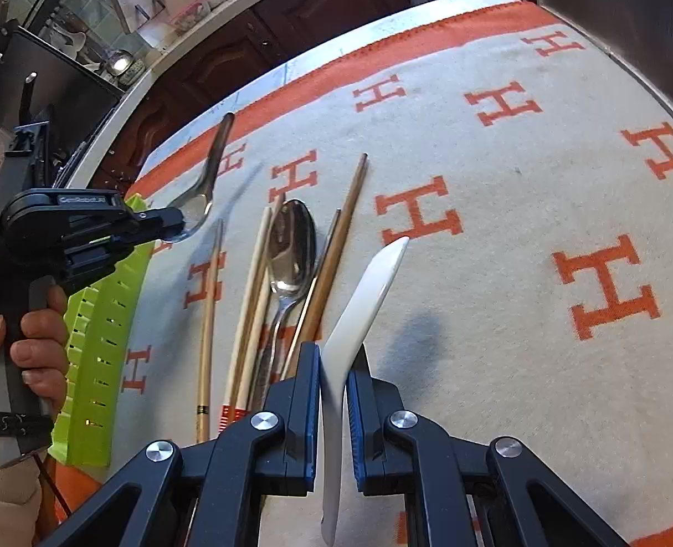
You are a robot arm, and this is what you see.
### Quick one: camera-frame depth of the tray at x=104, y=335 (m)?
about 0.27m

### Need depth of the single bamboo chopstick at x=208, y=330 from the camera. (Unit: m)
about 0.23m

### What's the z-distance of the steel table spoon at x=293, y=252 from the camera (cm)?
about 20cm

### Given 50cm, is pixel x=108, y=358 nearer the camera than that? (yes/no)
yes

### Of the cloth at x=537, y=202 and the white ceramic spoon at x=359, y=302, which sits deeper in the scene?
the cloth

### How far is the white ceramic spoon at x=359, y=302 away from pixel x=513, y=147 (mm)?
about 150mm

